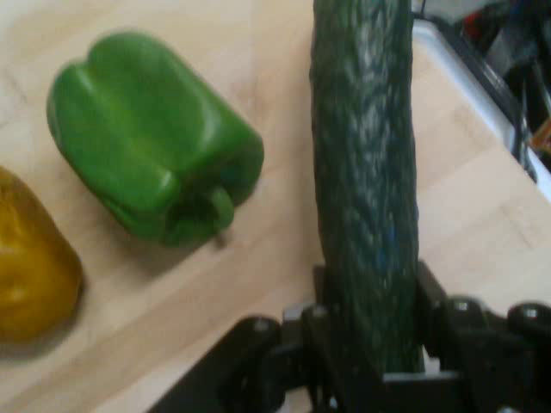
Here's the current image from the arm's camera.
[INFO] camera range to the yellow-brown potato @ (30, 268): 20.5 cm
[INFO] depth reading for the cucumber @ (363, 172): 15.8 cm
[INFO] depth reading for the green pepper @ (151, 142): 18.8 cm
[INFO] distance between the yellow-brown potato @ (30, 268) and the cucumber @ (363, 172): 13.6 cm
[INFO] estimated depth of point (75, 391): 23.3 cm
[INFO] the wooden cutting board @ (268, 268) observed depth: 24.1 cm
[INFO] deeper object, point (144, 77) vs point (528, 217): point (528, 217)
